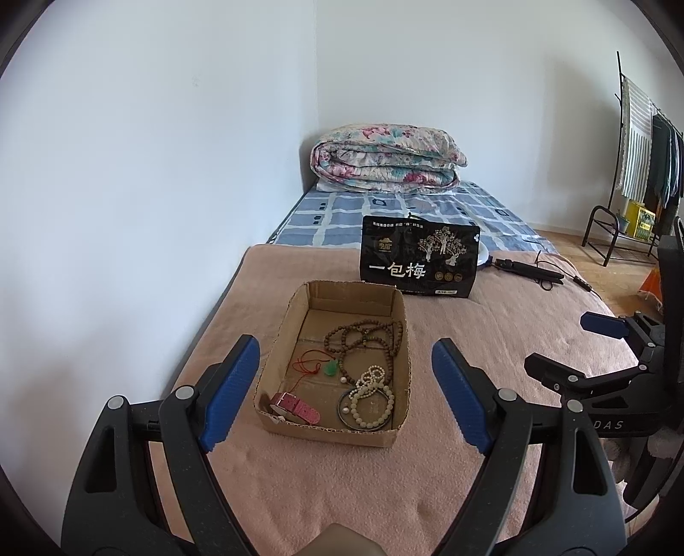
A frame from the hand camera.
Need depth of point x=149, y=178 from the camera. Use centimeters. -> 28.8cm
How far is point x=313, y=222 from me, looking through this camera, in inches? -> 35.6in
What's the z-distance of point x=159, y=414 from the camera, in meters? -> 0.062m
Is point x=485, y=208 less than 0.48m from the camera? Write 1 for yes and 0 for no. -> 0
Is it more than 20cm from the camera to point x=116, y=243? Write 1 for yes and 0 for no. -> 1
